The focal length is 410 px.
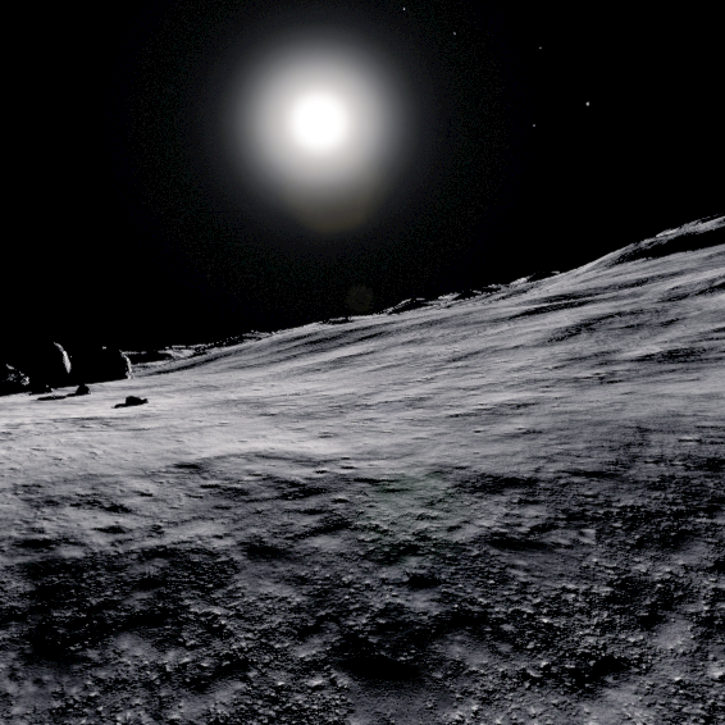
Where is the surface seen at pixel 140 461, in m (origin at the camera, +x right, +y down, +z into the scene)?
(-8.61, 3.86, 16.29)

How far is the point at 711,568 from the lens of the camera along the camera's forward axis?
25.6ft

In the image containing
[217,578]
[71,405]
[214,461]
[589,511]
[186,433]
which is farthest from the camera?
[71,405]

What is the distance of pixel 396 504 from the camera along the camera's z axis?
11681 mm

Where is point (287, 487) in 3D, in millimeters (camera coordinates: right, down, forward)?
(-2370, 3987, 13307)

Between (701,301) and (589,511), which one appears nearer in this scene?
(589,511)

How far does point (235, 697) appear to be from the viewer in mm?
6535

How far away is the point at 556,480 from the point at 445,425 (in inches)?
257

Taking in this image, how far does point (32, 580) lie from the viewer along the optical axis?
31.0 feet

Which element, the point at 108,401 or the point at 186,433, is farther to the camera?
the point at 108,401

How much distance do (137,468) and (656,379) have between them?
901 inches

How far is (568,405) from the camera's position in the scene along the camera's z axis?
17.9 m

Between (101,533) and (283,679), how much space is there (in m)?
7.10

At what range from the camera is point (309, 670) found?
689 cm

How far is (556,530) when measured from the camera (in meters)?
9.58

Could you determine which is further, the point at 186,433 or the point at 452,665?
the point at 186,433

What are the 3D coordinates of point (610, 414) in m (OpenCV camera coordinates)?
(9.76, 2.05, 15.98)

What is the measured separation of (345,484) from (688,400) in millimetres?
13969

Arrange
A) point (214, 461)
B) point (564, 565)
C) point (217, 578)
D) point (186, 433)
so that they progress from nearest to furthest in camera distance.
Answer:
point (564, 565)
point (217, 578)
point (214, 461)
point (186, 433)

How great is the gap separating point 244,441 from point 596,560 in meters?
14.1

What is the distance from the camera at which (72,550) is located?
1045 cm

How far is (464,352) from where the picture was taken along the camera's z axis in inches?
1528

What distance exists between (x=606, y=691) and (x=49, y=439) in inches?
904
